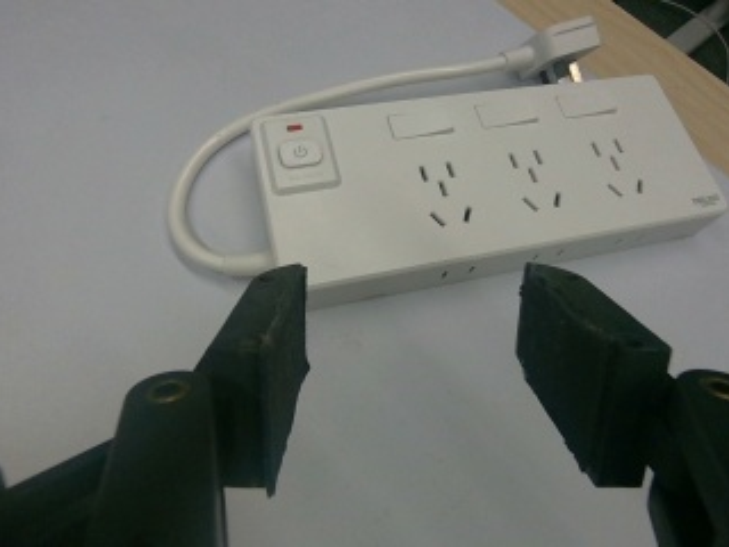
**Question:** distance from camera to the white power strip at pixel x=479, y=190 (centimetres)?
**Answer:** It's about 21.8 centimetres away.

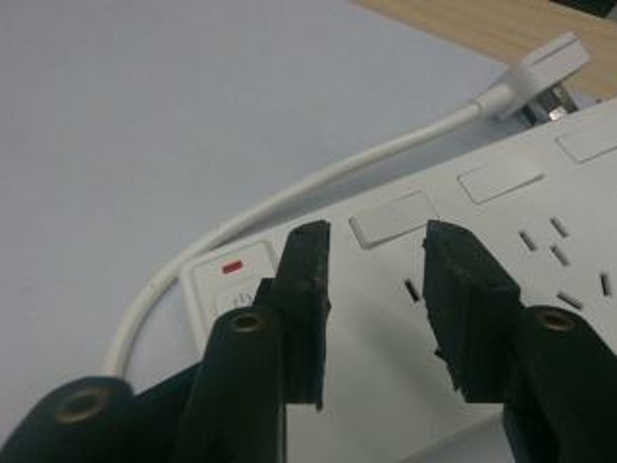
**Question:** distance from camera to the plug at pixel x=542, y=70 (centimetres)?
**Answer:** It's about 16.4 centimetres away.

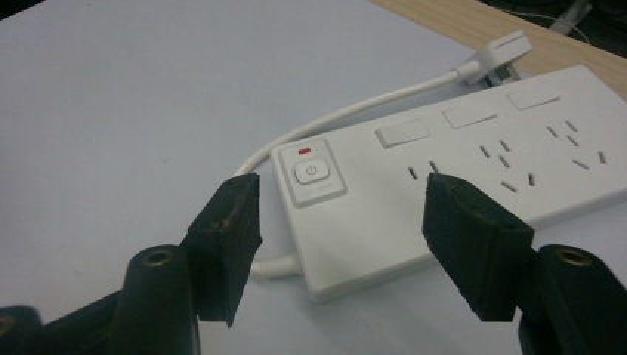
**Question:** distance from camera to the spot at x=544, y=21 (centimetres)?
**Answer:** It's about 129.3 centimetres away.

